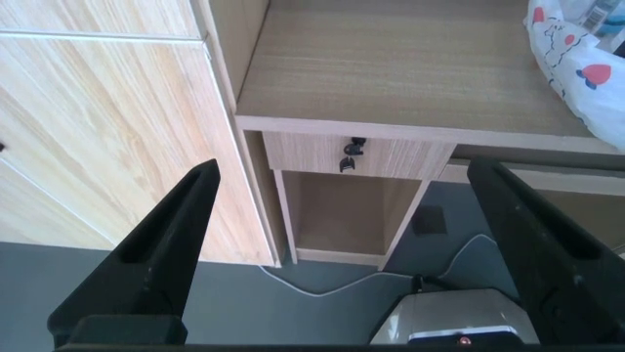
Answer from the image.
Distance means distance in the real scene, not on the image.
the spot at pixel <607, 138>–the spot at pixel <244, 336> distance ... 0.957 metres
the spot at pixel <244, 336> depth from viewpoint ... 0.968 metres
the spot at pixel <607, 138> distance from viewpoint ... 0.396 metres
the spot at pixel <205, 114> distance to camera ... 0.443 metres
range to the spot at pixel <250, 95> ... 0.463 metres
estimated depth of the spot at pixel <30, 157> ... 0.576 metres
far object the spot at pixel <214, 288> vs the spot at pixel <203, 100> ... the spot at pixel <214, 288>
